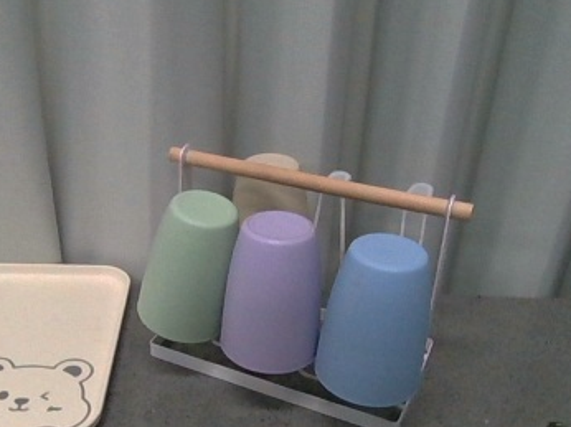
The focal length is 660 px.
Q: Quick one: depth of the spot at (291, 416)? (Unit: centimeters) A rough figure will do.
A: Approximately 53 cm.
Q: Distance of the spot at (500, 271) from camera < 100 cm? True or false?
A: True
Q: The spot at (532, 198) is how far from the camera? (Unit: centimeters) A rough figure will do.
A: Looks like 72 cm.
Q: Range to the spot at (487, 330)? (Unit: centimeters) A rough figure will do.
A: 68 cm from the camera.
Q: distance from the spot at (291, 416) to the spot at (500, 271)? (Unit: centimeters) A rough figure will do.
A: 34 cm
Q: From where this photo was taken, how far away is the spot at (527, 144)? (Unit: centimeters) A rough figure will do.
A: I'd estimate 71 cm.
